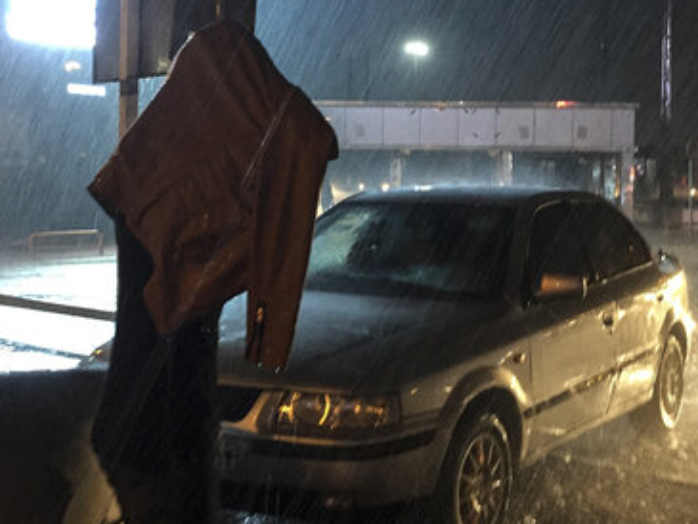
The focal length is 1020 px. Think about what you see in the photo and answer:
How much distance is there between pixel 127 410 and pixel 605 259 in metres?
3.99

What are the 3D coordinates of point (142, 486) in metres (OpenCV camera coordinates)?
(-0.48, 0.53, 2.39)

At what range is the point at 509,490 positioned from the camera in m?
4.67

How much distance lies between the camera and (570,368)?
5106 mm

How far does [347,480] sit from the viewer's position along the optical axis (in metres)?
3.94

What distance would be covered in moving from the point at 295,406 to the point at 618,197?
3106 cm

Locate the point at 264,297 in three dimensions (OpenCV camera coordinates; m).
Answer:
(-0.20, 0.08, 2.38)

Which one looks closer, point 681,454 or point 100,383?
point 100,383

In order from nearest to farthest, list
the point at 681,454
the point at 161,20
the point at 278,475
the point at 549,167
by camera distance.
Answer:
1. the point at 278,475
2. the point at 161,20
3. the point at 681,454
4. the point at 549,167

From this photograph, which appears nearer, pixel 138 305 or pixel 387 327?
pixel 138 305

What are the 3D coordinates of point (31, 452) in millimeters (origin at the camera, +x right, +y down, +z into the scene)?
(-735, 441, 2346)

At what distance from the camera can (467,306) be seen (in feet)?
15.5

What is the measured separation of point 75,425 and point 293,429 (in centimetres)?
159

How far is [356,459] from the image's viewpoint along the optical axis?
393cm

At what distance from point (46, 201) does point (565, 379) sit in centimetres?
2795

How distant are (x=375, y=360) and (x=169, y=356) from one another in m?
1.86

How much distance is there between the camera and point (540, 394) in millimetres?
4838

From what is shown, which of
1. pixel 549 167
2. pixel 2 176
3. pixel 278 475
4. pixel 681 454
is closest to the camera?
pixel 278 475

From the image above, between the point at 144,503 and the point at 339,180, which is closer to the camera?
the point at 144,503

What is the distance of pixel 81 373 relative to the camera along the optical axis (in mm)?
2726

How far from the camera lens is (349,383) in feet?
13.2

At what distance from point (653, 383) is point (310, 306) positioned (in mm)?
2499

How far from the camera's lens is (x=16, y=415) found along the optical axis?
240 centimetres
